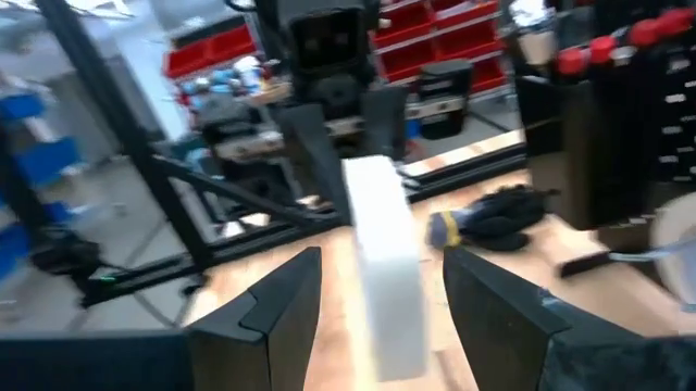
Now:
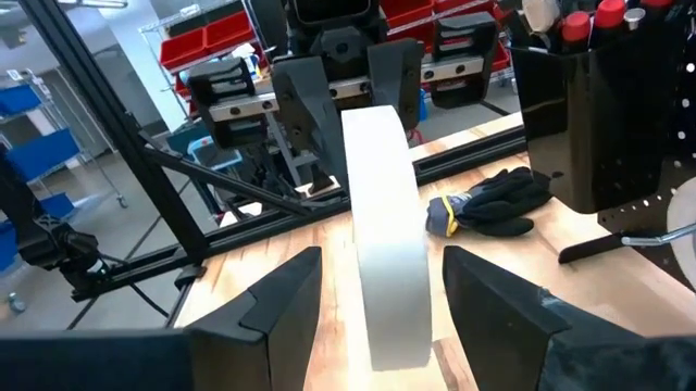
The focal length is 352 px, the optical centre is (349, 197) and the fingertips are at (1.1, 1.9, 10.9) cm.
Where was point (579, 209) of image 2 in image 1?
[576, 224]
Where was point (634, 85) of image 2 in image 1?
[625, 113]
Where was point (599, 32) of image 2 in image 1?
[593, 66]
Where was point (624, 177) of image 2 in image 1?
[618, 195]
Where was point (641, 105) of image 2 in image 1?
[631, 131]
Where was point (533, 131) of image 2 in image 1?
[532, 151]
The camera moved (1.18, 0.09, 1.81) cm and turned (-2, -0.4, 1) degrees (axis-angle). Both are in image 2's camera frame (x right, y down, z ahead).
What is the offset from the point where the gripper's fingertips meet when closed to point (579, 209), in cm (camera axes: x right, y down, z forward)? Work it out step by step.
In image 1: (576, 224)
Lens distortion: small
Without the rotation = (576, 224) rotated by (2, 0.4, -1) degrees = (579, 208)
Disparity in y = 208 - 209 = -1 px, too small to triangulate
Estimated depth ~ 28.2 cm
Right of the camera ~ 18.6 cm
Down from the camera ~ 0.9 cm
Offset = (right, down, depth) - fingertips = (18.6, 0.9, 28.2) - (1.1, 1.9, 10.9) = (17.5, -1.0, 17.3) cm
Is that point where the fingertips would close? no
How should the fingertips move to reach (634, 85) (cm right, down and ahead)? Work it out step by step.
In image 1: (625, 113)
Lens distortion: small
Without the rotation = (625, 113) rotated by (2, 0.4, -1) degrees = (630, 94)
Disparity in y = 94 - 85 = 9 px, too small to triangulate
Estimated depth ~ 22.6 cm
Right of the camera ~ 18.6 cm
Down from the camera ~ -7.3 cm
Offset = (right, down, depth) - fingertips = (18.6, -7.3, 22.6) - (1.1, 1.9, 10.9) = (17.5, -9.2, 11.7) cm
Is that point where the fingertips would close? no
